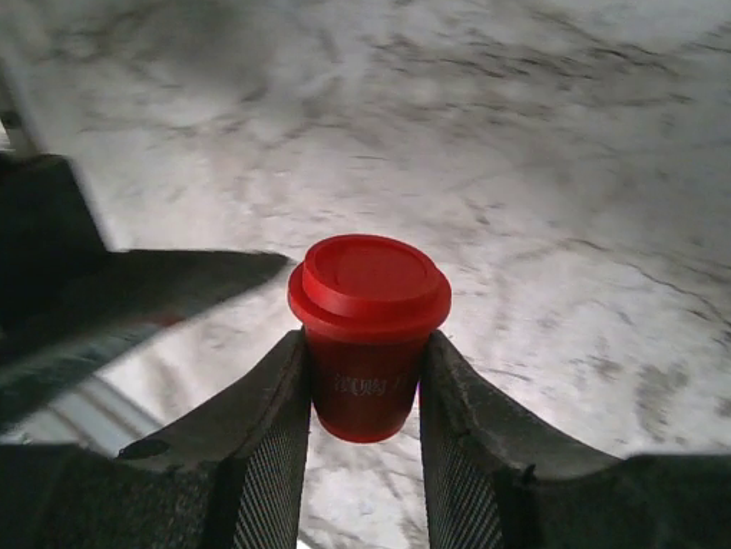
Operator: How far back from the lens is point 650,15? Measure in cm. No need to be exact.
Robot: Roughly 22 centimetres.
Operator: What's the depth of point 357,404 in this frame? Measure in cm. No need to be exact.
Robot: About 13 centimetres.
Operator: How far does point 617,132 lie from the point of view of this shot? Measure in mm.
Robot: 224 millimetres.
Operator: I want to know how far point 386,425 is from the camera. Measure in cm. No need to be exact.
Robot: 14 centimetres.
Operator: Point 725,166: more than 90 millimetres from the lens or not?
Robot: Yes
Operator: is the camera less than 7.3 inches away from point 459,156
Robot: No
